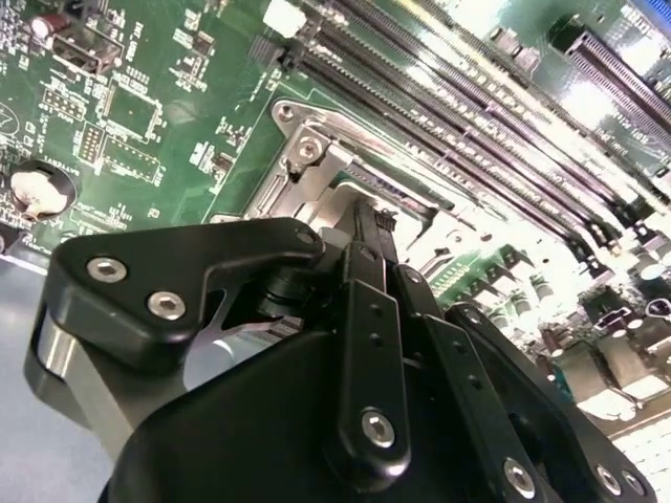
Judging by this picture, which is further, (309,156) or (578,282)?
(578,282)

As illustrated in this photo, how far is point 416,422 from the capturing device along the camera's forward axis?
0.077 meters

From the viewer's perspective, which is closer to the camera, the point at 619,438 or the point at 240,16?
the point at 240,16

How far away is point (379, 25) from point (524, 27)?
44 mm

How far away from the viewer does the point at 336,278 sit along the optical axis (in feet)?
0.375

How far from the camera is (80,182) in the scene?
162mm

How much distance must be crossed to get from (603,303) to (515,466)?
0.513 ft

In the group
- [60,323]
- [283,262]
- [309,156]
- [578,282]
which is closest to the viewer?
[60,323]

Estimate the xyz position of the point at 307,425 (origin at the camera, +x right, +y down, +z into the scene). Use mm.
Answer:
(-4, 29, 67)

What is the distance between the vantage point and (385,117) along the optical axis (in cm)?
13.9

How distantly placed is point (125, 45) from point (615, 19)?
14.9 centimetres

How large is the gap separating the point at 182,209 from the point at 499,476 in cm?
14.6

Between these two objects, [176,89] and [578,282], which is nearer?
[176,89]

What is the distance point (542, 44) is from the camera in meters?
0.125

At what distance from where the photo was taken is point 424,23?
0.399ft

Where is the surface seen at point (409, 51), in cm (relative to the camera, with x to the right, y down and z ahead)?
(2.3, -6.0, 12.6)

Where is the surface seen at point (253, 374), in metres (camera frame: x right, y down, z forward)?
(-0.014, 0.022, 0.071)

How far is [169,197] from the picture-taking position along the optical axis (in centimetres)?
16.5

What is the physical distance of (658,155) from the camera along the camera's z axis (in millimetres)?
146

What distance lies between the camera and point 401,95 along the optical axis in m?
0.134

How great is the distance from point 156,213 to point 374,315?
4.63 inches

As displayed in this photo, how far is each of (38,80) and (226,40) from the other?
67 millimetres

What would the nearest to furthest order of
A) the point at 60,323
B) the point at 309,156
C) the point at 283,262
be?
the point at 60,323 → the point at 283,262 → the point at 309,156
